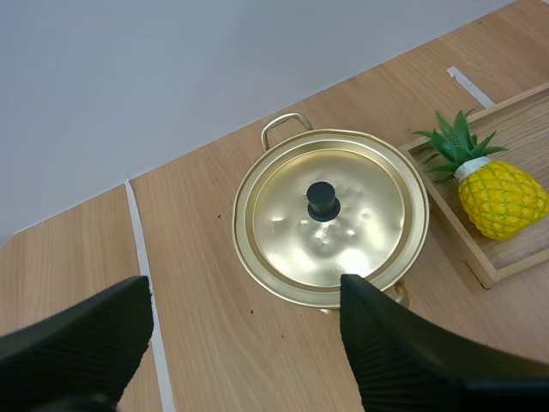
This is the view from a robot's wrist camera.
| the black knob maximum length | 33 millimetres. |
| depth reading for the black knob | 268 millimetres. |
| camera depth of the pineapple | 271 millimetres. |
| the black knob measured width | 23 millimetres. |
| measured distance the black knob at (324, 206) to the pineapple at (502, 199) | 146 millimetres. |
